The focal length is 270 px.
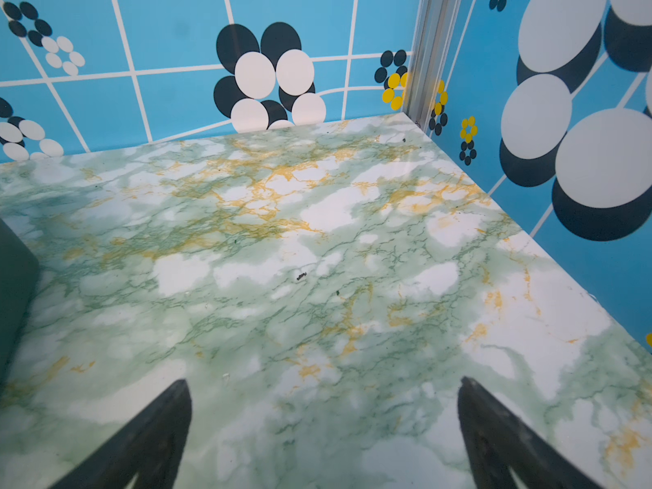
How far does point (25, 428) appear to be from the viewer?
0.507 feet

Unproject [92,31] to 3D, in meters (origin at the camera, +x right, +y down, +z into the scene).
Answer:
(-0.272, -0.232, 0.309)

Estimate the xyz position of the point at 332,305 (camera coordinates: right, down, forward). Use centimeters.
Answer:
(0.6, 4.3, 20.6)

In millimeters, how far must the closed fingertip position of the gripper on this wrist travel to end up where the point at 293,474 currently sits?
80

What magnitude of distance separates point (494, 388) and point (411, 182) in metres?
0.200

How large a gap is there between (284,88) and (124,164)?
235 millimetres

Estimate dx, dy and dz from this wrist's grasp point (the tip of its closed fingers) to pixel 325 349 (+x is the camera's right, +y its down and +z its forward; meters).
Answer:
(0.002, 0.018, 0.090)

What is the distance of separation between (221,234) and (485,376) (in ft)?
0.750

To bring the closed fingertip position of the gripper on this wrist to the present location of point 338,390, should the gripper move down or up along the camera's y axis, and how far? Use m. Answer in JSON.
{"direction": "down", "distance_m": 0.035}

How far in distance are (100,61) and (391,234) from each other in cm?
40.1

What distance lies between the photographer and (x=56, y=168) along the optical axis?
1.051 feet

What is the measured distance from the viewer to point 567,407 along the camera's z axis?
0.535 feet

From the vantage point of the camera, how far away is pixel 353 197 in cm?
28.8

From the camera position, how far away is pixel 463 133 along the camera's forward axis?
39.1 centimetres

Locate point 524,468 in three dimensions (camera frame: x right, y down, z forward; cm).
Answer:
(4.7, 5.0, 6.6)

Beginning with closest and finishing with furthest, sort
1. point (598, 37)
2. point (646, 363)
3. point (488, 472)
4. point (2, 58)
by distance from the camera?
point (488, 472), point (646, 363), point (598, 37), point (2, 58)

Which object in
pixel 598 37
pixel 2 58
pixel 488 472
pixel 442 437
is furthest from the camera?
pixel 2 58

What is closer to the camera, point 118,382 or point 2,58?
point 118,382

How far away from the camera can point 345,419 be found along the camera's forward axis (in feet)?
0.521

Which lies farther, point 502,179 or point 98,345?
point 502,179

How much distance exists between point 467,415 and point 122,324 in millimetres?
218

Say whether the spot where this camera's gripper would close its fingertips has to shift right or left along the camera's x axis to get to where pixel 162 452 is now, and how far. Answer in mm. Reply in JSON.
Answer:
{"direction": "left", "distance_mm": 46}

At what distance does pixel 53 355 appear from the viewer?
18.0 centimetres

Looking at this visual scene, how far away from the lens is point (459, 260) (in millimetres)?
234

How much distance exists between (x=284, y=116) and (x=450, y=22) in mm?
259

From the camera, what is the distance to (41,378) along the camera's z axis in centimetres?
17.1

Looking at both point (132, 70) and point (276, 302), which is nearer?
point (276, 302)
